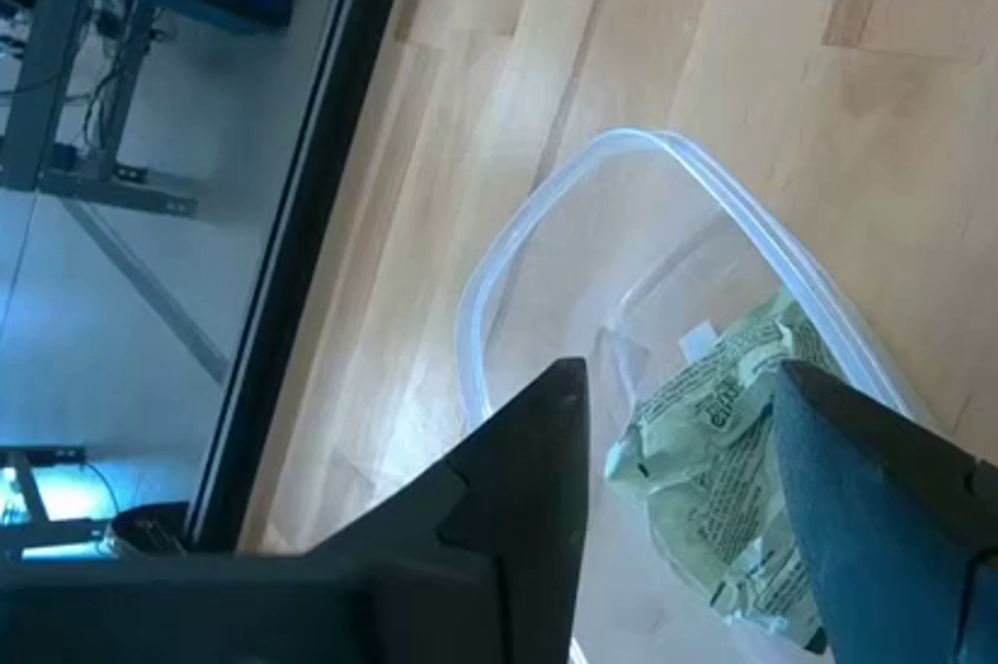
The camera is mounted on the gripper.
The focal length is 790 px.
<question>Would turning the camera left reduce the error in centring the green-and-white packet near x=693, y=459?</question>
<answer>No.</answer>
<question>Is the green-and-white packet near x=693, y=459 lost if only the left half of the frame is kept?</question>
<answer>Yes.</answer>
